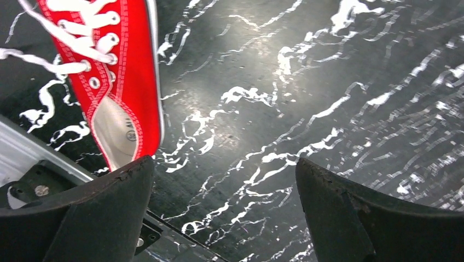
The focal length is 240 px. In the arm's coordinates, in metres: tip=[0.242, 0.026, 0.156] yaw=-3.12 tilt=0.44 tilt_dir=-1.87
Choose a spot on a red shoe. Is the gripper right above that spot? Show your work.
Red shoe: pixel (102, 30)
Where the gripper would land: (207, 94)
Offset right in the picture: about -0.085 m
Offset up in the picture: about 0.073 m
Picture right, in the arm's axes = (cos(yaw), sin(yaw)) = (cos(-3.12), sin(-3.12)) = (-1.000, -0.022)
Picture up, in the arm's axes = (-sin(yaw), cos(yaw)) = (0.022, -1.000)
Move = offset right * picture right + offset up * picture up = -0.085 * (-1.000, -0.022) + 0.073 * (0.022, -1.000) = (0.087, -0.071) m
Goal = tip + move = (0.242, 0.026) + (0.087, -0.071) = (0.329, -0.045) m
Distance to move = sqrt(0.087^2 + (-0.071)^2) = 0.112 m
Lined up (within 0.02 m)? 0.112 >= 0.02, so no
